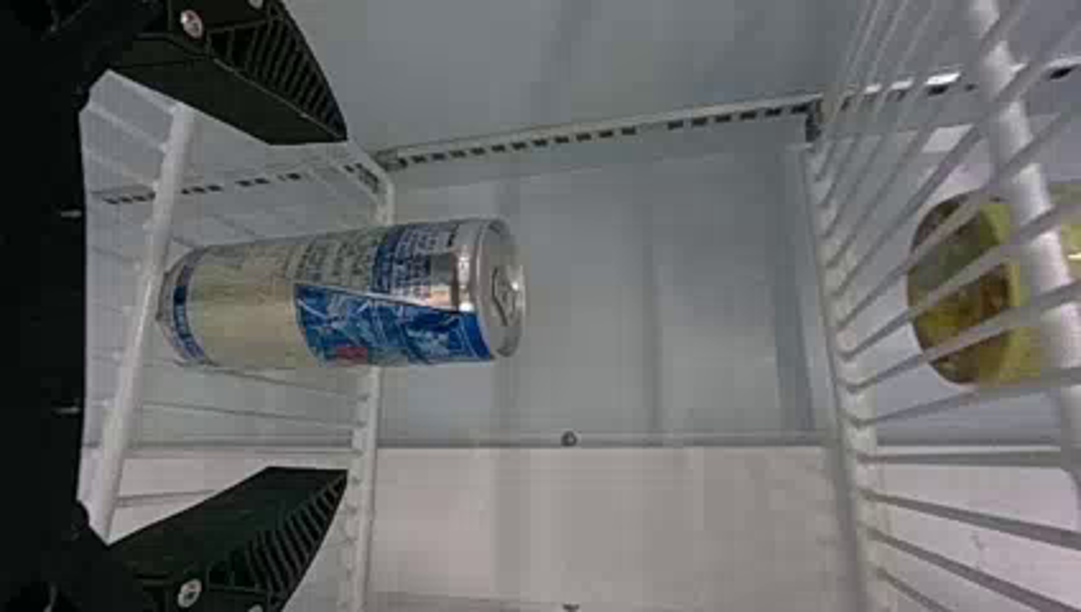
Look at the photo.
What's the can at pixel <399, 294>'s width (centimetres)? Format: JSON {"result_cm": 5}
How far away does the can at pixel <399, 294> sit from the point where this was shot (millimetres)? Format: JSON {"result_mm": 185}
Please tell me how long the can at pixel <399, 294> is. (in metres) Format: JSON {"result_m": 0.14}
